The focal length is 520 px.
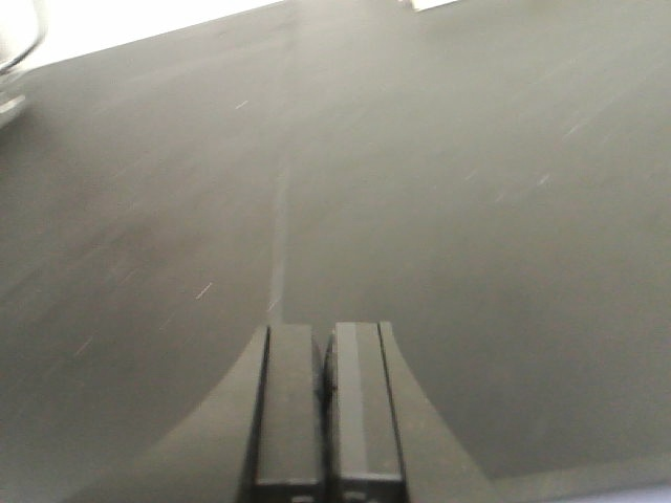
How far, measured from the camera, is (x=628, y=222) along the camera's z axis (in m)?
0.28

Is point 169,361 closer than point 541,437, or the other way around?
point 541,437

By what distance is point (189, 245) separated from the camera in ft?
1.21

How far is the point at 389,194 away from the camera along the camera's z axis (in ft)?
1.17

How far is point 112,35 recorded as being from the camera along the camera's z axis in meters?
0.81

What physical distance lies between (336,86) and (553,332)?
33.9cm

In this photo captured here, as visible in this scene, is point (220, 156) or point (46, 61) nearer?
point (220, 156)

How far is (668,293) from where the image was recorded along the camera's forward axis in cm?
24.7

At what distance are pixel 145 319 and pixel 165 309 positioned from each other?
0.042 ft

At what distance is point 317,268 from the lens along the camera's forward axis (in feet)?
1.05

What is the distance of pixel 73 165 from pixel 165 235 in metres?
0.20

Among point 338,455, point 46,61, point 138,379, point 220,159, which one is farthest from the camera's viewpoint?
point 46,61

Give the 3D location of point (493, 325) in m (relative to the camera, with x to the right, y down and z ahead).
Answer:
(0.084, 0.048, 0.257)

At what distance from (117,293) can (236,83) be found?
0.31m

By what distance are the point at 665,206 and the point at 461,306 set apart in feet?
0.42

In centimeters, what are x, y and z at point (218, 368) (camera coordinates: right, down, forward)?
(-5.6, 7.5, 27.9)

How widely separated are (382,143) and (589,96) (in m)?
0.16

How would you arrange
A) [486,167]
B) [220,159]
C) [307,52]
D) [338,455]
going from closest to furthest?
[338,455], [486,167], [220,159], [307,52]

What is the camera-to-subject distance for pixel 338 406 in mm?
88

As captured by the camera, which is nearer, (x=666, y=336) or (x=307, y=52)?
(x=666, y=336)

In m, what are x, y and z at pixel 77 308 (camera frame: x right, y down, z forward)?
(-0.164, 0.053, 0.346)

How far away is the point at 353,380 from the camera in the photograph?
93 millimetres

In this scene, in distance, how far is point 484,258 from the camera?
0.956 ft
